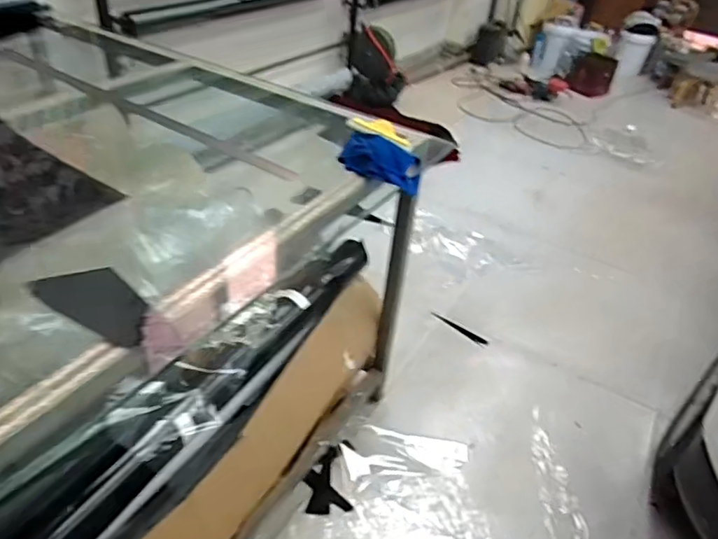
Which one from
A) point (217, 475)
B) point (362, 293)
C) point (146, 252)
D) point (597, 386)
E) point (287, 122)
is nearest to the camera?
point (217, 475)

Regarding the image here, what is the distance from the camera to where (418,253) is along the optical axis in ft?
7.685

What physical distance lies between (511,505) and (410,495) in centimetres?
27.7

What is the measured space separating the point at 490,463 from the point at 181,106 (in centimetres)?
167.4

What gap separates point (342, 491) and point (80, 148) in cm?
151.6

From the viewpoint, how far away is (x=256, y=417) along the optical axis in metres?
1.249

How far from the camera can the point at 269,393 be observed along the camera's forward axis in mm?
1287

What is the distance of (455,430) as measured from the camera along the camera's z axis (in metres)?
1.693

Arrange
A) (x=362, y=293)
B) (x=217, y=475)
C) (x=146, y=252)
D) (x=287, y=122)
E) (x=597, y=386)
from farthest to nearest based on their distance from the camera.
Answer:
(x=287, y=122), (x=597, y=386), (x=362, y=293), (x=146, y=252), (x=217, y=475)

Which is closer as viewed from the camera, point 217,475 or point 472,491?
point 217,475

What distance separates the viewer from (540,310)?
222.4cm

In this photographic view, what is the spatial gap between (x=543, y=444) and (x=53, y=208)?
1.907 m

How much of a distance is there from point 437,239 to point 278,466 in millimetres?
1353

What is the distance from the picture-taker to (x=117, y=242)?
1.312 meters

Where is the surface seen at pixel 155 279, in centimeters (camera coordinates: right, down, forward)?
(-51.4, 2.6, 138.4)

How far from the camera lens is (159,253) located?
1.413m

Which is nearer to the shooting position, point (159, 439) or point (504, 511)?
point (159, 439)

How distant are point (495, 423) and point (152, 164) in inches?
62.85

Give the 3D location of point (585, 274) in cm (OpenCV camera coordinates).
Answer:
(94.5, 1.9, 228.6)

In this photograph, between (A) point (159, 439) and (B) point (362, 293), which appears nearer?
(A) point (159, 439)

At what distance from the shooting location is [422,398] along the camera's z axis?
1.799 m

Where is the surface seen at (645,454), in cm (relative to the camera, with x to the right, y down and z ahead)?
(88.3, 57.1, 168.7)

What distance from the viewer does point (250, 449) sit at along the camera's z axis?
1.225 metres
